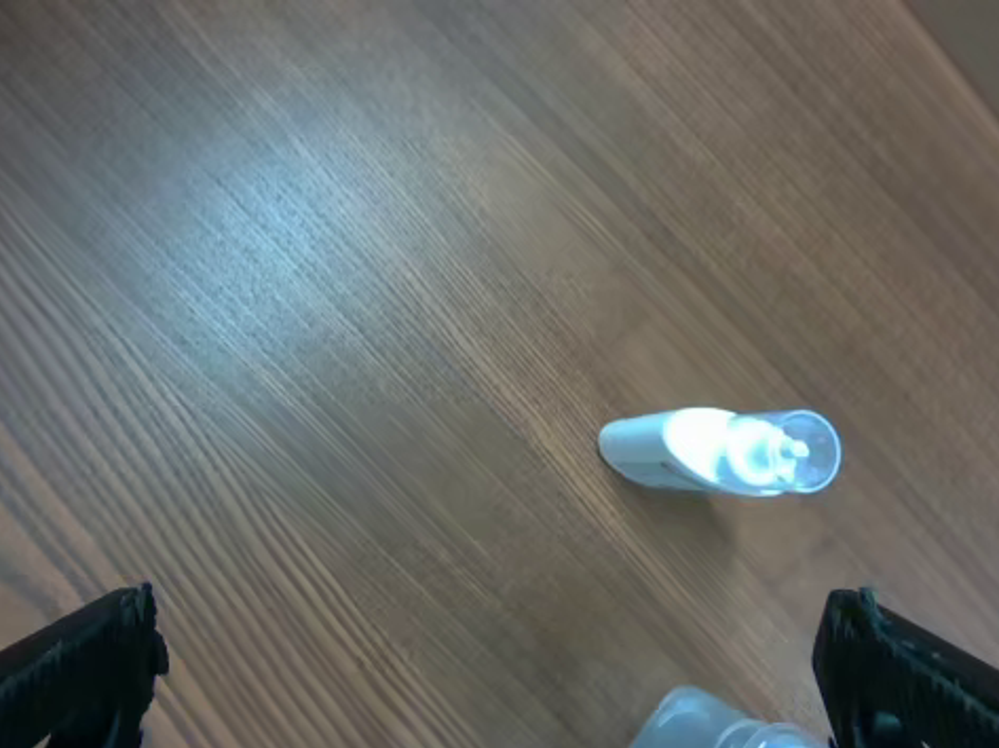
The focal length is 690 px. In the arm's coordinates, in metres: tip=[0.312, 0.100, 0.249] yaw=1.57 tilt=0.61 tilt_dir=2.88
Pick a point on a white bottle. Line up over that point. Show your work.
White bottle: at (698, 446)
Where the gripper would land: (397, 513)
Gap right in the image: about 0.118 m
Gap up in the image: about 0.033 m
Image right, in the arm's axes = (cos(yaw), sin(yaw)) = (cos(1.57), sin(1.57)) = (0.001, 1.000)
Image up, in the arm's axes = (-sin(yaw), cos(yaw)) = (-1.000, 0.001)
Move = gap right * image right + gap up * image up = 0.118 * (0.001, 1.000) + 0.033 * (-1.000, 0.001) = (-0.033, 0.118) m
Goal = tip + move = (0.312, 0.100) + (-0.033, 0.118) = (0.279, 0.218) m
Distance to move = sqrt((-0.033)^2 + 0.118^2) = 0.123 m
Lined up already (within 0.02 m)? 0.123 >= 0.02, so no
